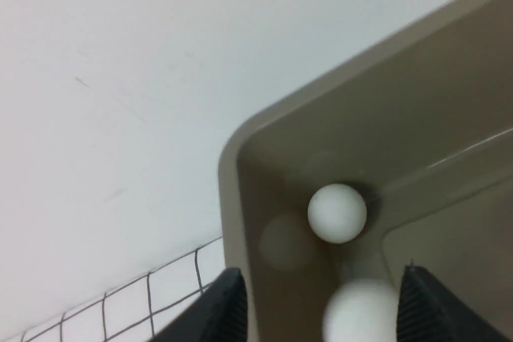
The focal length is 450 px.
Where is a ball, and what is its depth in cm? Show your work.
Location: (336, 204)
Opposite edges: (316, 234), (358, 192)
Size in the image = sqrt((358 - 316)^2 + (234 - 192)^2) = 59 px
True size ≈ 3.7 cm
Depth = focal length * true size / size in the image = 450 * 3.7 / 59 = 28.2 cm
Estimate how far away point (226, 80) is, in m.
0.231
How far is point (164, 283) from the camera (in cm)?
33.2
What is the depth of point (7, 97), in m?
0.214
